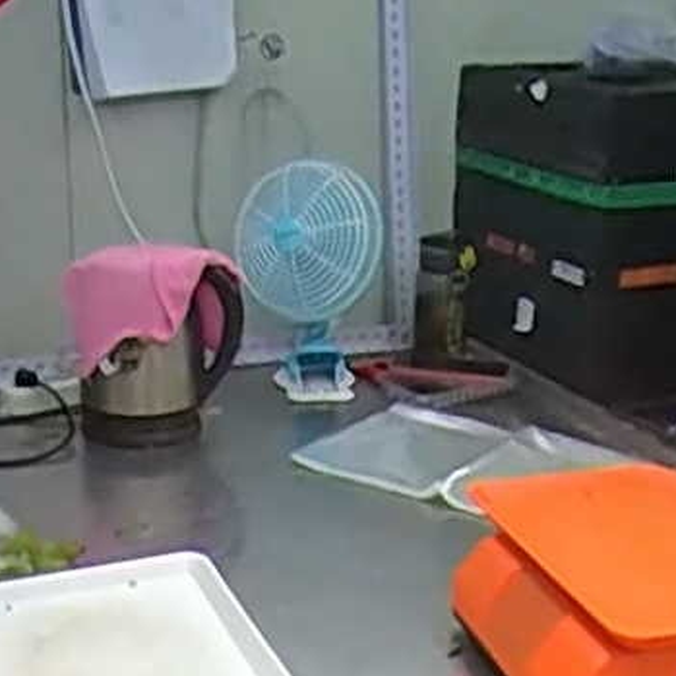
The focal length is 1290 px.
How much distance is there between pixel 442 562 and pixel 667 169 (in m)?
0.617

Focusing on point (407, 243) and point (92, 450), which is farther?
point (407, 243)

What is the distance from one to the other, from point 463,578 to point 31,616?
1.228 feet

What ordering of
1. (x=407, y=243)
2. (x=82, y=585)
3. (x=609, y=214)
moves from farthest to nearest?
(x=407, y=243), (x=609, y=214), (x=82, y=585)

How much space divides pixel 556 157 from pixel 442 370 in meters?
0.317

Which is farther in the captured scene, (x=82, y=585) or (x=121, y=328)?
(x=121, y=328)

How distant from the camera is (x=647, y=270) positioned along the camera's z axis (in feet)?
5.467

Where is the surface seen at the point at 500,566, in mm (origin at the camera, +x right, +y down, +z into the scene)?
(136, 191, 1072)

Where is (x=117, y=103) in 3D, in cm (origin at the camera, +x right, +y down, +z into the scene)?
(-26.3, -27.7, 155.4)

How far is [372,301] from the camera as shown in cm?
182.4

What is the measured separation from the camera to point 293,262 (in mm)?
1569

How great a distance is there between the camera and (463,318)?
1751mm

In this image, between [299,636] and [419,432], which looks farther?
[419,432]

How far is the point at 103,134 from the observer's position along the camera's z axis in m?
1.565

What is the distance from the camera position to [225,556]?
4.279 feet

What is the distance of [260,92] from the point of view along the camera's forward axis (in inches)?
65.57

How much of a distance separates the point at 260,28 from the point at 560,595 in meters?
0.910

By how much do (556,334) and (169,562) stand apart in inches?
31.89

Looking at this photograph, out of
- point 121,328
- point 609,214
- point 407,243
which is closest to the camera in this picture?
point 121,328

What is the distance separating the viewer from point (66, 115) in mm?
1537

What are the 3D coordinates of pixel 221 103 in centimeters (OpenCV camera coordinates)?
(-14.7, -29.3, 165.0)

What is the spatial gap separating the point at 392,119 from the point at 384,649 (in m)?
0.859

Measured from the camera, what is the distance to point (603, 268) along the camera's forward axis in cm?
164.9
